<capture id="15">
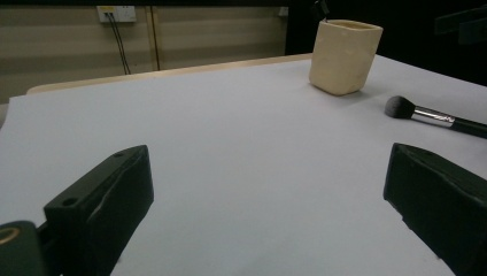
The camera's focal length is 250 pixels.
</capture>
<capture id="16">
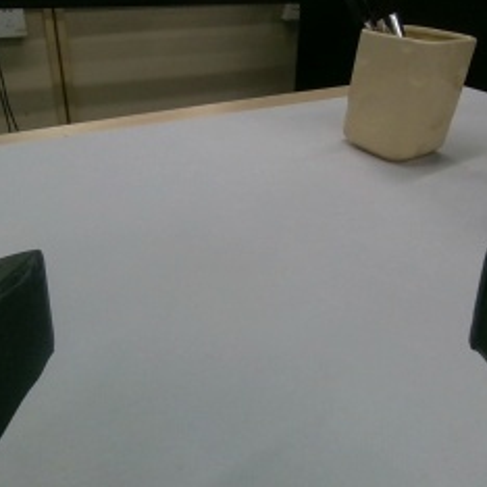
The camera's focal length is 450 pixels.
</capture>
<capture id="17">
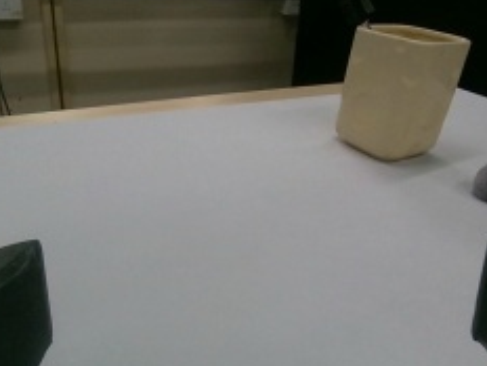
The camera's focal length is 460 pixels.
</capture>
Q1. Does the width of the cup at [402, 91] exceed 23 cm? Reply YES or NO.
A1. NO.

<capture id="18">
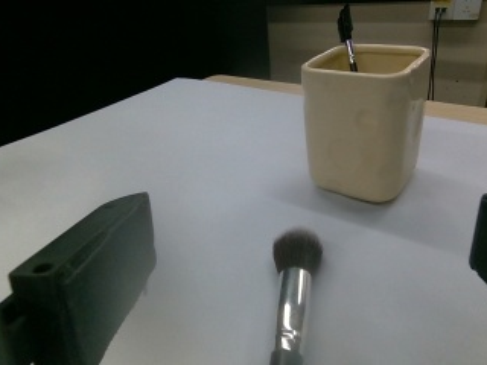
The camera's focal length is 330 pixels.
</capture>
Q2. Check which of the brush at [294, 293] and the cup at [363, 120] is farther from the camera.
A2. I think the cup.

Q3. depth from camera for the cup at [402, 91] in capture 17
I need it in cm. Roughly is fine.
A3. Somewhere near 39 cm.

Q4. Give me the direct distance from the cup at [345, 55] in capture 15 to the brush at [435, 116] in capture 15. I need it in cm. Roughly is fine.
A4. ~16 cm

